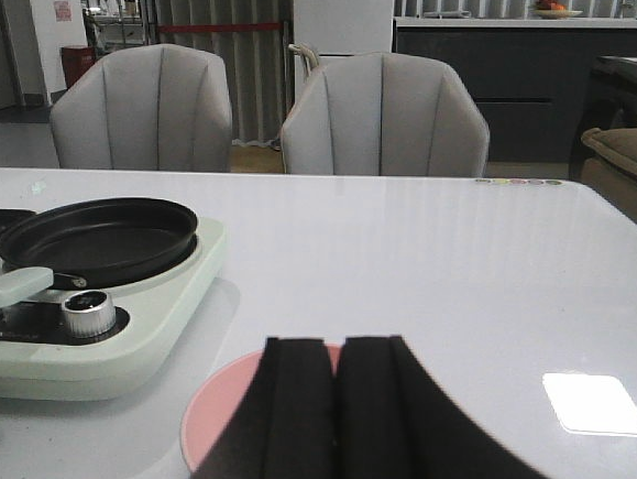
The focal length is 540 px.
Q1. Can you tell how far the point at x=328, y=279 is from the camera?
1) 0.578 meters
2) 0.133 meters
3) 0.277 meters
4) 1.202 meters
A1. 1)

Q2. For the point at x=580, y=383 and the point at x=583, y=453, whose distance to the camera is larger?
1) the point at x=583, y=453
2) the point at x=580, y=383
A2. 2)

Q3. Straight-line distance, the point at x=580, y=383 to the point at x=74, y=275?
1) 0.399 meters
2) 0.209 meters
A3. 1)

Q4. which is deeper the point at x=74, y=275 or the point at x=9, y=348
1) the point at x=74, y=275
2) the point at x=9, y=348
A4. 1)

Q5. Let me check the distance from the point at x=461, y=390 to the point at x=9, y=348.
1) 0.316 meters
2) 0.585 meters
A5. 1)

